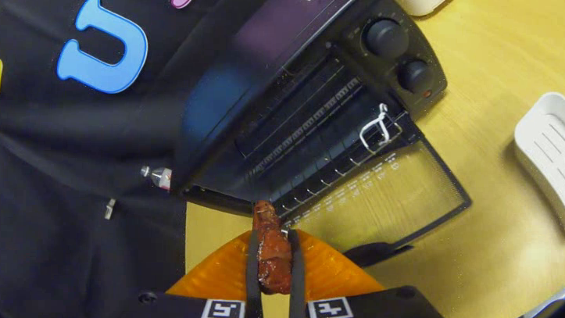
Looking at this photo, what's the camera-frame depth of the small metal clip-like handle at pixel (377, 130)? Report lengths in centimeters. Roughly 25.2 centimetres
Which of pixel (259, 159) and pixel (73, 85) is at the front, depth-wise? Pixel (259, 159)
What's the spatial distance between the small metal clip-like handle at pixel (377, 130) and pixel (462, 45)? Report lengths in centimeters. Roughly 19.6 centimetres
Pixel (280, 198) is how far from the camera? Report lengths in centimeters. Roughly 37.1 centimetres
